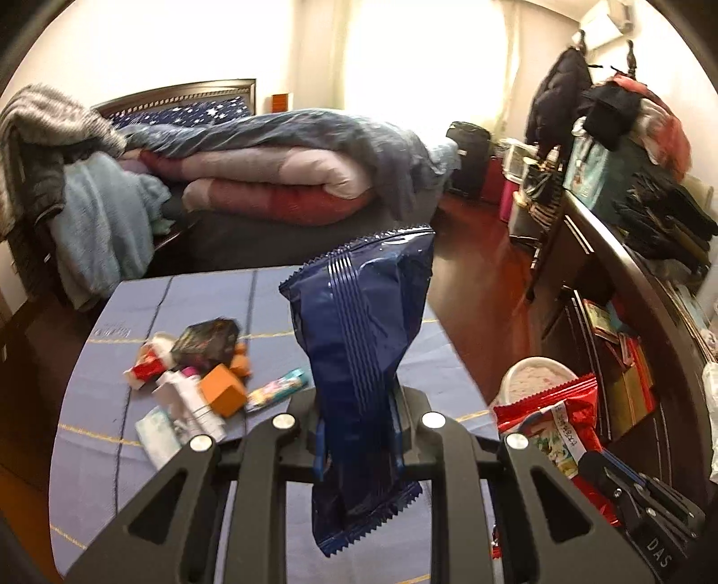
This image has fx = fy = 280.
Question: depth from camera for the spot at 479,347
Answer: 103.8 centimetres

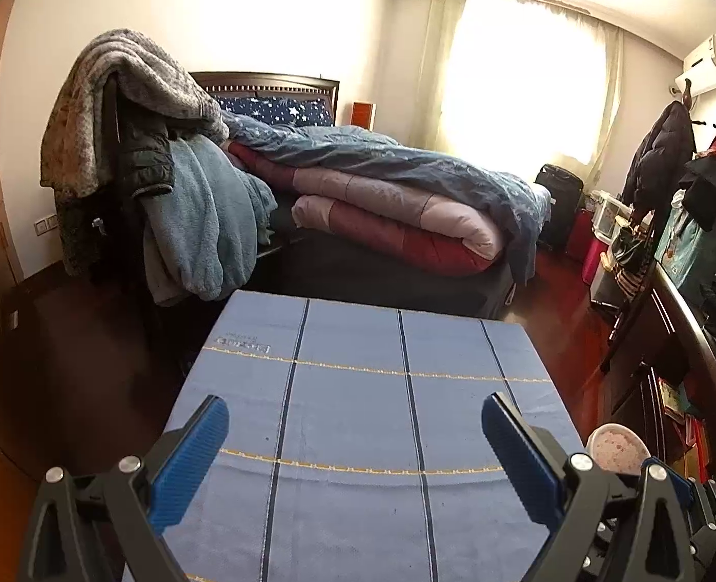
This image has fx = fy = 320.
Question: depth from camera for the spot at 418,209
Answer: 65.9 centimetres

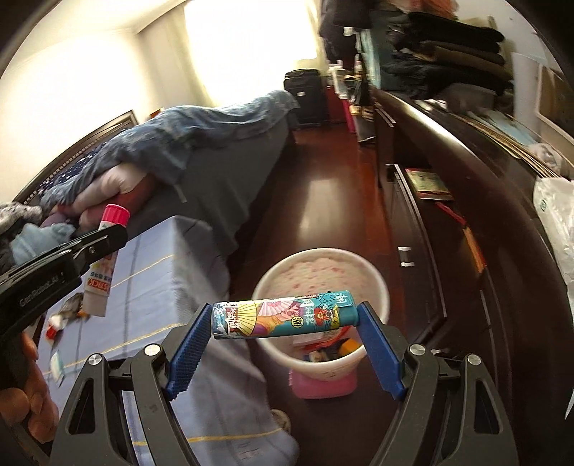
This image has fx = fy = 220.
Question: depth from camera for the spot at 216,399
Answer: 23.1 centimetres

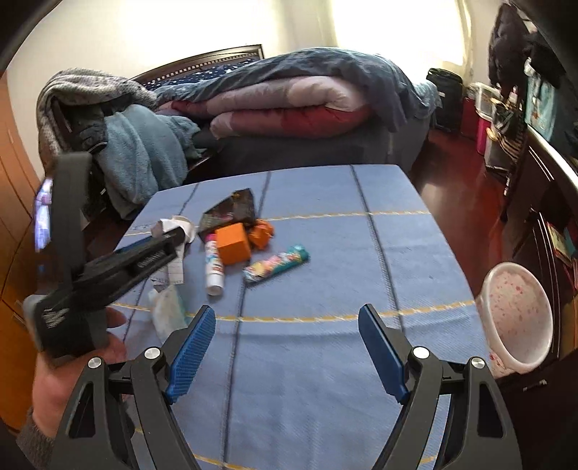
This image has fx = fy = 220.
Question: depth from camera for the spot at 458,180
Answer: 114.9 centimetres

